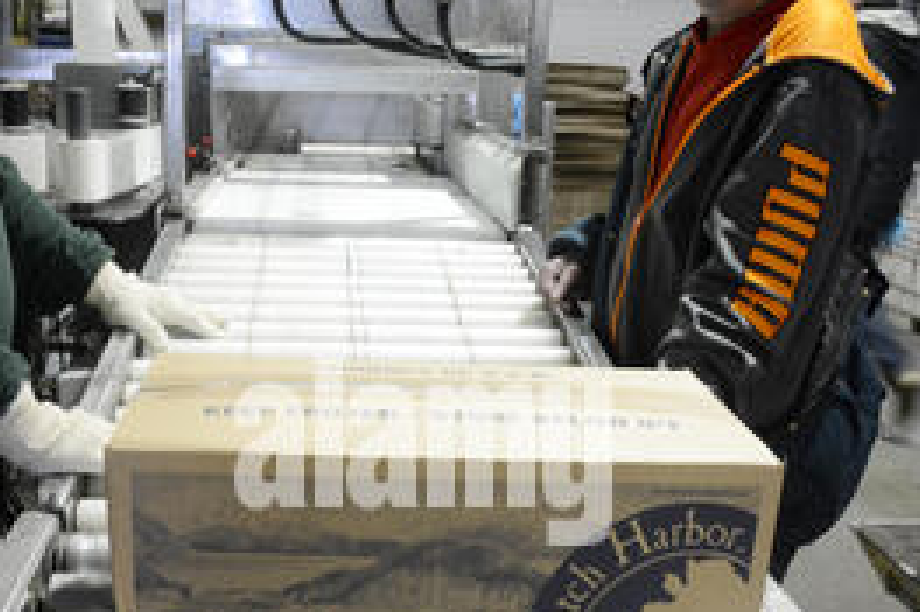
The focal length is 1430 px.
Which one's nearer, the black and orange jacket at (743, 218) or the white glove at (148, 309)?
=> The black and orange jacket
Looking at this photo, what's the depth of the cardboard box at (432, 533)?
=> 1.06 meters
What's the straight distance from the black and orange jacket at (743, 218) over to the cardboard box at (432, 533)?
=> 0.60 meters
